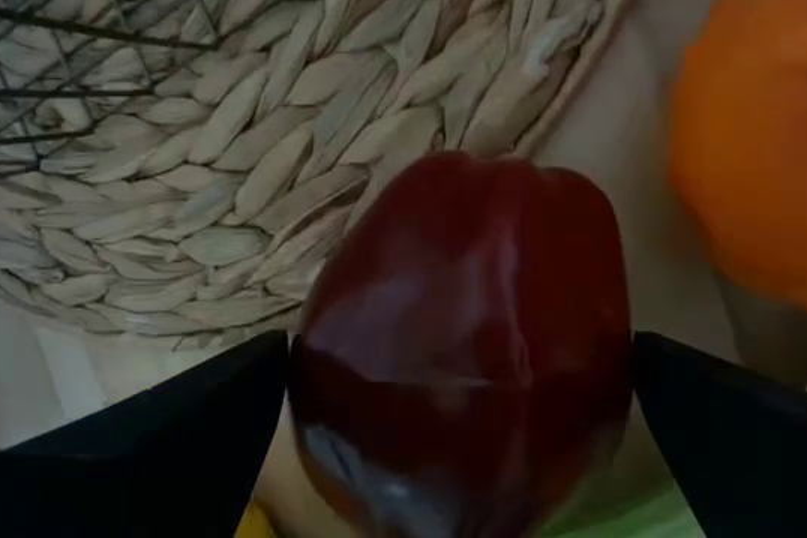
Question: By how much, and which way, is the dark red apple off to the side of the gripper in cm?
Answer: For the dark red apple: 0.4 centimetres to the left.

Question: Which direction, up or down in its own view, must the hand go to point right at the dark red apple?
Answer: Up from the camera's view.

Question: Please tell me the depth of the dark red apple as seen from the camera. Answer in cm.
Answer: It's about 8.6 centimetres away.

